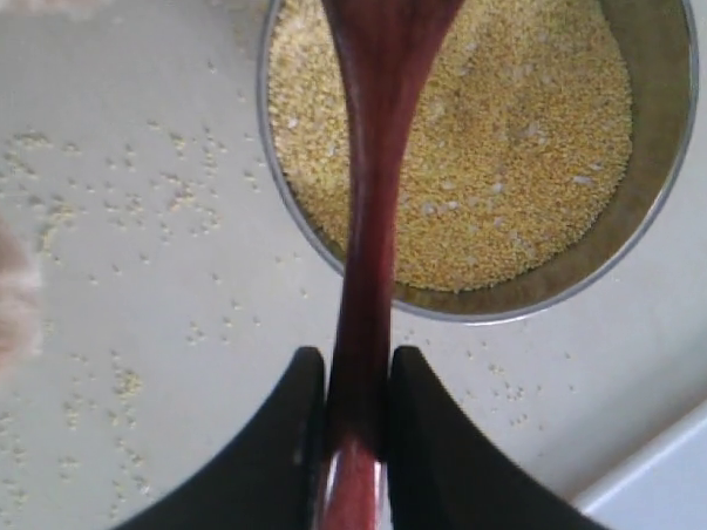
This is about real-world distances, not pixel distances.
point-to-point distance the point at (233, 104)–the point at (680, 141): 156 mm
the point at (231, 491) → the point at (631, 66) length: 192 mm
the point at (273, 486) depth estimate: 72 mm
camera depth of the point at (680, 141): 187 mm
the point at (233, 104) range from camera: 217 mm
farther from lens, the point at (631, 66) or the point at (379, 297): the point at (631, 66)
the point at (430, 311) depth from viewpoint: 182 mm
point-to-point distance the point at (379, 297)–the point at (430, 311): 82 mm
